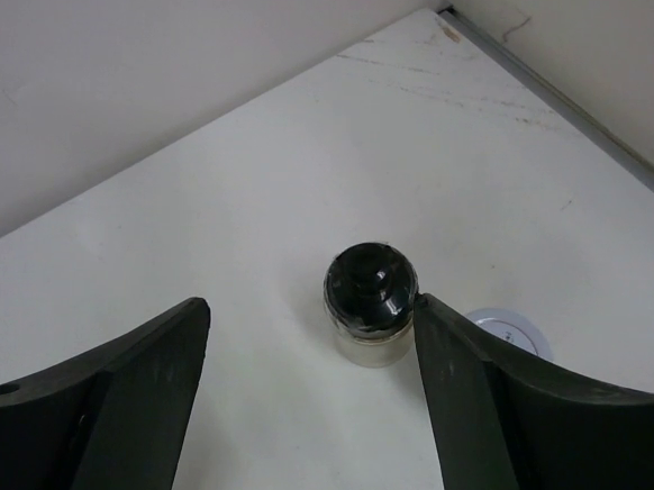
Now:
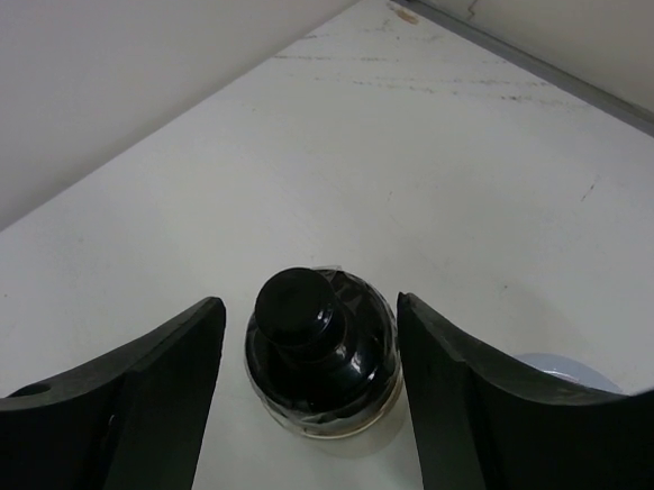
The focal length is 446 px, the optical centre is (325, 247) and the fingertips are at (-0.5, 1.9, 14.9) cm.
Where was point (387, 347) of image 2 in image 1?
[411, 293]
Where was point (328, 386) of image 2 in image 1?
[373, 313]
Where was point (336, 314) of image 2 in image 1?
[387, 273]
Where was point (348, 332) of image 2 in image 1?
[390, 283]
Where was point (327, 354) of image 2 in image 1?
[374, 294]
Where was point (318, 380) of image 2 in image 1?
[367, 307]
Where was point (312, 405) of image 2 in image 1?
[362, 323]
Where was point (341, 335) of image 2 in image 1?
[385, 285]
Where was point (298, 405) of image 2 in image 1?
[356, 319]
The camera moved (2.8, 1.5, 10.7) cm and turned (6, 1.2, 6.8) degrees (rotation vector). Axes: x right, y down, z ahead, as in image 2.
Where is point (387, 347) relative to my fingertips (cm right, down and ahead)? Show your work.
In image 1: (411, 293)
Lens distortion: small
Corrected for the turn = (411, 293) rotated by (-6, -1.2, -6.8) degrees = (410, 330)
Parallax in x = 410 - 387 = 23 px
Pixels from centre = 410 - 325 = 85 px
Depth = (focal length · move right - pixels from centre · move ahead) / parallax = (446 · 2.8 - 85 · 10.7) / 23 = (1248.8 - 909.5) / 23 = 339.3 / 23 = 14.8 cm
Right of the camera = (x - centre x) · depth / focal length = (387 - 325) · 14.8 / 446 = 2.1 cm
Down from the camera = (y - centre y) · depth / focal length = (347 - 247) · 14.8 / 446 = 3.3 cm
From the fingertips = (right, down, depth) - fingertips = (2.1, 3.3, 14.8) - (-0.5, 1.9, 14.9) = (2.6, 1.4, -0.1) cm
Is that point where the fingertips would close? maybe
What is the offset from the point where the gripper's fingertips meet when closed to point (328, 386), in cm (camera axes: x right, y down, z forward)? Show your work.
In image 1: (373, 313)
Lens distortion: small
Corrected for the turn = (373, 313) rotated by (-6, -1.2, -6.8) degrees = (375, 356)
Parallax in x = 375 - 328 = 47 px
Pixels from centre = 375 - 325 = 50 px
Depth = (focal length · move right - pixels from centre · move ahead) / parallax = (446 · 2.8 - 50 · 10.7) / 47 = (1248.8 - 535) / 47 = 713.8 / 47 = 15.2 cm
Right of the camera = (x - centre x) · depth / focal length = (328 - 325) · 15.2 / 446 = 0.1 cm
Down from the camera = (y - centre y) · depth / focal length = (386 - 247) · 15.2 / 446 = 4.7 cm
From the fingertips = (right, down, depth) - fingertips = (0.1, 4.7, 15.2) - (-0.5, 1.9, 14.9) = (0.6, 2.8, 0.3) cm
Is that point where the fingertips would close? no
